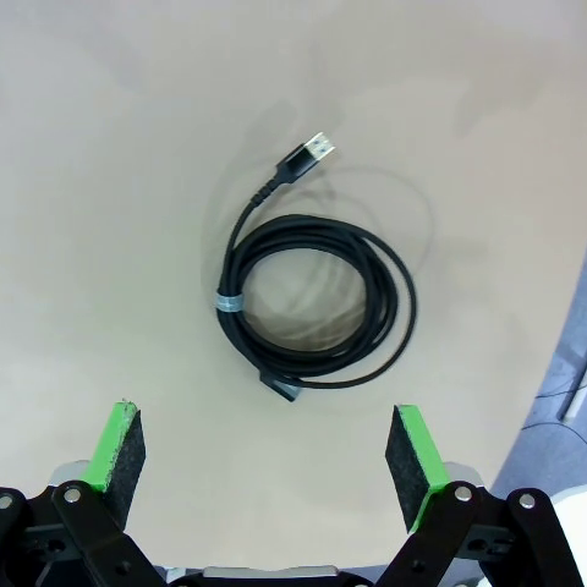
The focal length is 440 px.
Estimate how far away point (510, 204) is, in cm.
28.0
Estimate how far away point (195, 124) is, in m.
0.255
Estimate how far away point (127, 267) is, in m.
0.289
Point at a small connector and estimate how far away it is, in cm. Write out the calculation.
Pixel: (307, 153)
Edge pixels: (276, 180), (327, 138)
Size in the image = sqrt((327 - 276)**2 + (180 - 138)**2) = 66 px
Real size ~ 3.8 cm
Depth = focal length * real size / size in the image = 440 * 3.8 / 66 = 25.3 cm
